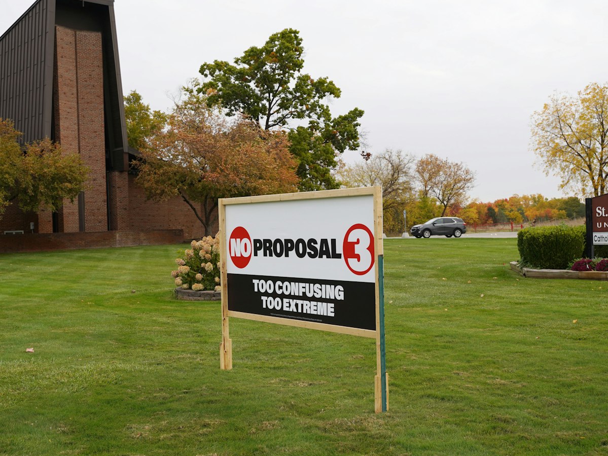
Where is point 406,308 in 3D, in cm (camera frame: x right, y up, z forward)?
(177, -139, 1071)

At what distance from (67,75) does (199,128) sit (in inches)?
342

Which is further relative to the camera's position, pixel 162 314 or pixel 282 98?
pixel 282 98

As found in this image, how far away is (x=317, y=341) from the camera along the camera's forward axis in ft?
26.2

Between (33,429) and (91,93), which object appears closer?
(33,429)

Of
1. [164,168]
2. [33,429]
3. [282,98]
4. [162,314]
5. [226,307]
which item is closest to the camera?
[33,429]

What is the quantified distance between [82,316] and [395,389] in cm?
629

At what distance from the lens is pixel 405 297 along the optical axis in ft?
39.7

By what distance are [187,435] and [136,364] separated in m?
2.42

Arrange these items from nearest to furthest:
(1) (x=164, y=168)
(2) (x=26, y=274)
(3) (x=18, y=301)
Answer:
(3) (x=18, y=301) < (2) (x=26, y=274) < (1) (x=164, y=168)

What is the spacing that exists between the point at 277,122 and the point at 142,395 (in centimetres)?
4021

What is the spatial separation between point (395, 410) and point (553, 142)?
45.4m

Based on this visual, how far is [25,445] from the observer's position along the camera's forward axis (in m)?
4.37

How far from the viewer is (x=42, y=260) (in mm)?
24408

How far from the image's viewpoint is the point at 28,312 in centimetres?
1065

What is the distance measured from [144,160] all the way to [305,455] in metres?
34.7

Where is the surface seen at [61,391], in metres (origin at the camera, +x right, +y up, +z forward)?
(-2.30, -1.54, 5.74)

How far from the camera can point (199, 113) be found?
3498cm

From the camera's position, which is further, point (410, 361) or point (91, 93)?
point (91, 93)

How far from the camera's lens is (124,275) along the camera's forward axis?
17578 mm

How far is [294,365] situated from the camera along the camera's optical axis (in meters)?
6.68

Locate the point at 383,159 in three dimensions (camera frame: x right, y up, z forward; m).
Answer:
(9.00, 7.76, 70.34)

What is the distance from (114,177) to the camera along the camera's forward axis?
128ft
